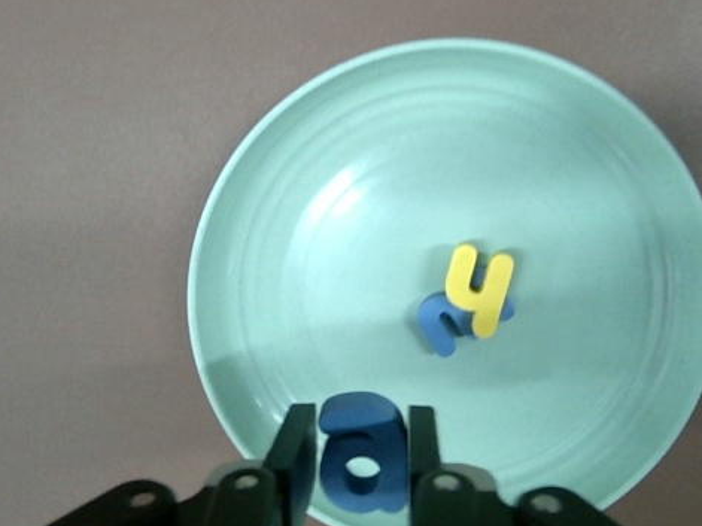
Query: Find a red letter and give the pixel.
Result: not in frame
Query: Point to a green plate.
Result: (586, 172)
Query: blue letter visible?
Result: yes
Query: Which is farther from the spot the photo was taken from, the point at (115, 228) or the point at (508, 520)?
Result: the point at (115, 228)
